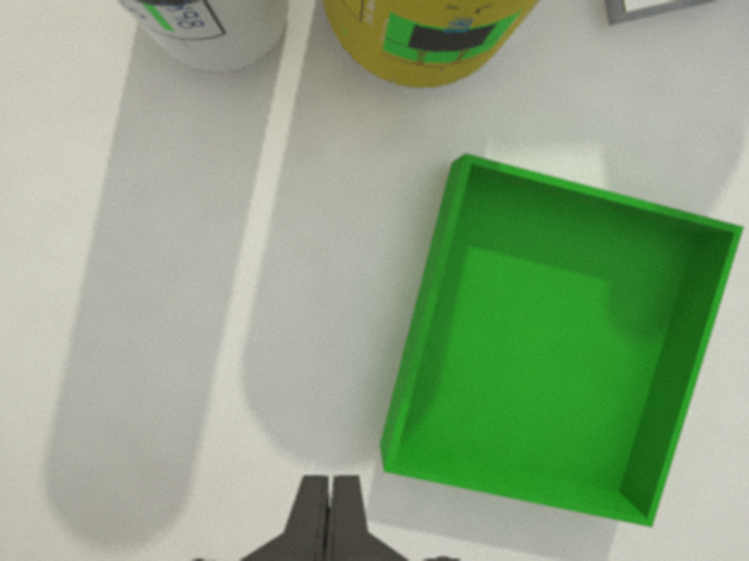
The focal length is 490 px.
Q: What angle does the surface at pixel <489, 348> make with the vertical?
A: Roughly 90 degrees
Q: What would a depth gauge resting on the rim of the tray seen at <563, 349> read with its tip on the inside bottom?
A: Roughly 20 millimetres
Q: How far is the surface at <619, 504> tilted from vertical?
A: Roughly 0 degrees
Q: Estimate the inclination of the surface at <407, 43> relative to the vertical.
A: Roughly 0 degrees
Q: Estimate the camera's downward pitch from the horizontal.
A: Roughly 84 degrees
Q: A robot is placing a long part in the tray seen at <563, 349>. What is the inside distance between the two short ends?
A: Roughly 112 millimetres
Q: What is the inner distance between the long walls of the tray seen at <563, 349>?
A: Roughly 100 millimetres
